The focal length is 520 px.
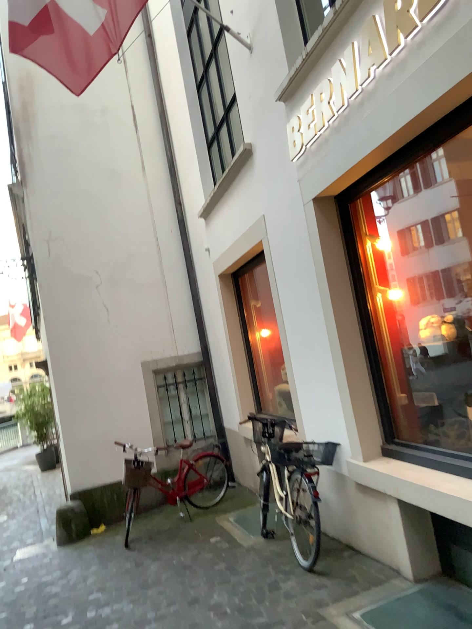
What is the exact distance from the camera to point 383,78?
9.24ft

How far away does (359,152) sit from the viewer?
313 centimetres

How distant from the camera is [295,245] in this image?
424cm

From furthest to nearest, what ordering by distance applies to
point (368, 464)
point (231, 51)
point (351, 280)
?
point (231, 51) > point (351, 280) > point (368, 464)

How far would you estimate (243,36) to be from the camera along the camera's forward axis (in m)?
4.55

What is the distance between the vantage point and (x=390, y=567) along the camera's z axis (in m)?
3.55

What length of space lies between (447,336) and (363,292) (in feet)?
2.23

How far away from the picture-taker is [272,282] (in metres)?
4.87

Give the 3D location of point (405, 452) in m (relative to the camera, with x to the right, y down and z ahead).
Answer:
(1.14, 0.96, 3.50)

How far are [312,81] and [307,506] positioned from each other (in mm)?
3129

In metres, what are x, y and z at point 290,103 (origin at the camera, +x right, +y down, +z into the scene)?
(0.41, -1.54, 3.94)

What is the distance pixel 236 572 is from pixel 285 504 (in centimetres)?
67

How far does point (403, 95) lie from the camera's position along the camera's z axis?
106 inches

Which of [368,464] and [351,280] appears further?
[351,280]

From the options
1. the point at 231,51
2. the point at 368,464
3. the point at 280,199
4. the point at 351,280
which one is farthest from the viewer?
the point at 231,51

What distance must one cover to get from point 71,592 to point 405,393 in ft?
11.0

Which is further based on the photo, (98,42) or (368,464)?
(98,42)

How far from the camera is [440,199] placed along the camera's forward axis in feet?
13.9

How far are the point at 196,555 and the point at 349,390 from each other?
237 centimetres

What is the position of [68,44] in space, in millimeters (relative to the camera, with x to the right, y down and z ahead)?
(-1225, -1945, 3873)

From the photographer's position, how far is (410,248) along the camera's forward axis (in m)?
3.96

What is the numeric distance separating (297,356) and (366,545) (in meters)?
1.55

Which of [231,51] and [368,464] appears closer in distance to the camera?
[368,464]
